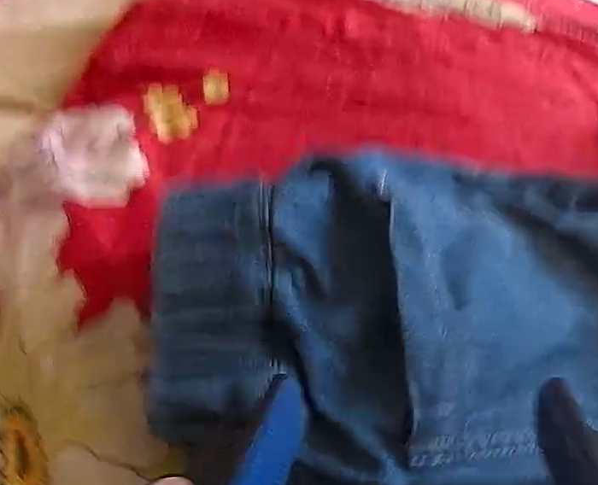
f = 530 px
the spot at pixel (60, 92) distance to camera	32 centimetres
sensor-to-spot at pixel (280, 432) distance	11 centimetres
red floral blanket pixel	(389, 56)
